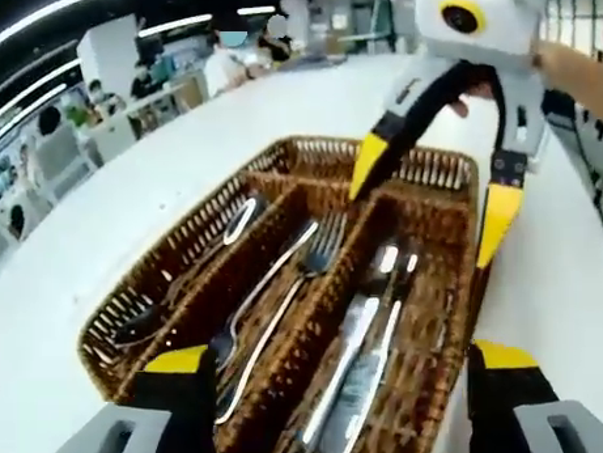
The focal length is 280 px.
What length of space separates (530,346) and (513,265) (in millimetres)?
82

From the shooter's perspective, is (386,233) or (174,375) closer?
(174,375)

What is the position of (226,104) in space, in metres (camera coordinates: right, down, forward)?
(-0.271, -0.430, 0.892)

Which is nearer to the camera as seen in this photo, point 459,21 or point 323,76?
point 459,21

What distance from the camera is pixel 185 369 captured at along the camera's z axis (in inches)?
3.39

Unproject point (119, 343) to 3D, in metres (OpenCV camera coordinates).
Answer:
(-0.163, 0.100, 0.190)

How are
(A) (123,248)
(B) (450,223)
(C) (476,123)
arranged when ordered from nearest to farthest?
(B) (450,223) → (A) (123,248) → (C) (476,123)

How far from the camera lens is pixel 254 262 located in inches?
9.13

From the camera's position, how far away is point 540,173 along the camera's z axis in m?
0.283

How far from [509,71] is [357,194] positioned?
0.136m

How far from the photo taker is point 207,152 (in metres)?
0.529

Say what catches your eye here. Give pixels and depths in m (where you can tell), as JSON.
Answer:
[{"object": "white round table", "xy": [55, 278]}, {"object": "brown wicker basket", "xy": [169, 241], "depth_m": 0.245}]

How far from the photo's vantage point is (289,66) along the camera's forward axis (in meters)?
1.223

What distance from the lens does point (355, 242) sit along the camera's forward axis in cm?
19.6

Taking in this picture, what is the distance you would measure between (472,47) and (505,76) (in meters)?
0.029

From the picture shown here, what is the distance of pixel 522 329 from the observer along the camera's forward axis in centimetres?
14.9

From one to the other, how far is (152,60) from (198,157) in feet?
9.921

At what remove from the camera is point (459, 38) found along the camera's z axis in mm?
114
